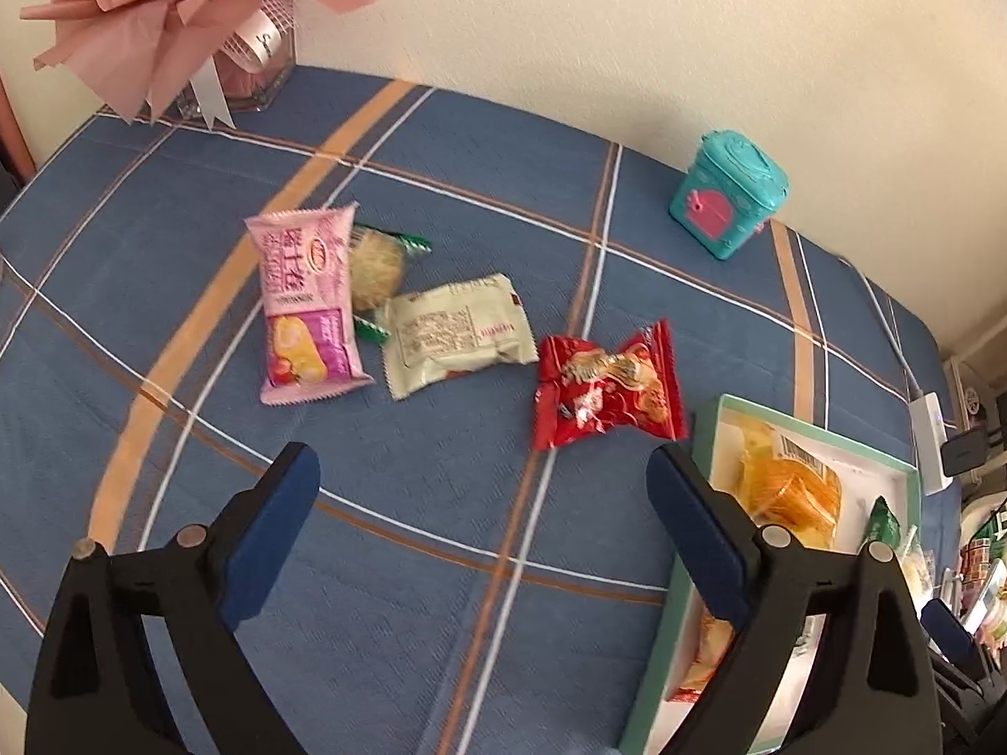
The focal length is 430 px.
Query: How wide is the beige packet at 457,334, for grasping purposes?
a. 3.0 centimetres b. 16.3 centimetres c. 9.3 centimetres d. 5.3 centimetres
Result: d
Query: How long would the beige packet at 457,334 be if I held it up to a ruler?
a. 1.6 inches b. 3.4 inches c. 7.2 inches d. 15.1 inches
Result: b
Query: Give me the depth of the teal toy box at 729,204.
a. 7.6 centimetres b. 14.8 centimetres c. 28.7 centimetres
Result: c
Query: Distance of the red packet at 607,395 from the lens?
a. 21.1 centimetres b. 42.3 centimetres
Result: a
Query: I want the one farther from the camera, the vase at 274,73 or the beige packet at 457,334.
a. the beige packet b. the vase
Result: b
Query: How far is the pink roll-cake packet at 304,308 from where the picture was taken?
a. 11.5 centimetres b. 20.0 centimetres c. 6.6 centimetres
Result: b
